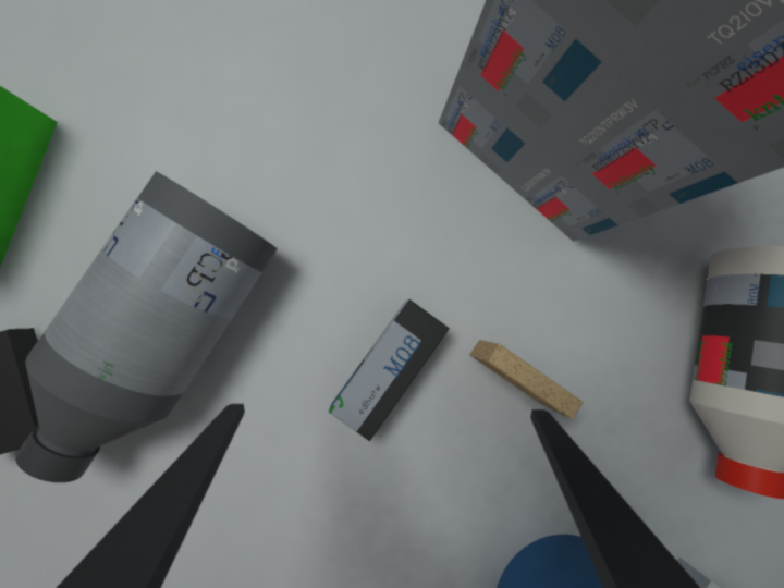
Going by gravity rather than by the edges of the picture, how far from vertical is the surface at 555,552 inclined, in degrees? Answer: 2 deg
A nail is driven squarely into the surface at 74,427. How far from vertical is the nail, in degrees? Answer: 40 deg
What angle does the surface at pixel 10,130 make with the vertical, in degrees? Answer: 0 deg
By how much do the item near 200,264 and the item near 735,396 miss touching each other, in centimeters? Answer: 24.5cm
